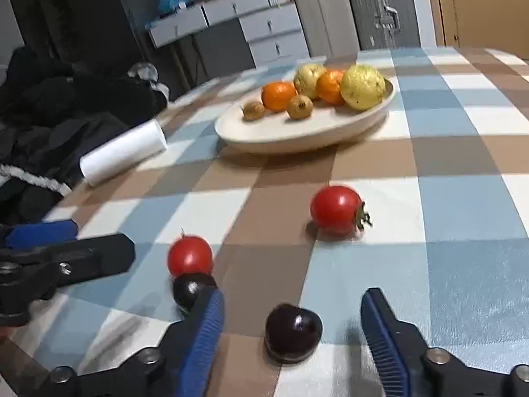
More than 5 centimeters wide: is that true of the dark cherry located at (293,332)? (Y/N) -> N
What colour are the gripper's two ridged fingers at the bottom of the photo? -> The ridged fingers are blue.
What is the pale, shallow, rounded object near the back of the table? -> It is a bowl or dish with several pieces of fruit in it.
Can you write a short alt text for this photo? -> A robot gripper reaches over a checked tablecloth with small round fruits scattered on it.
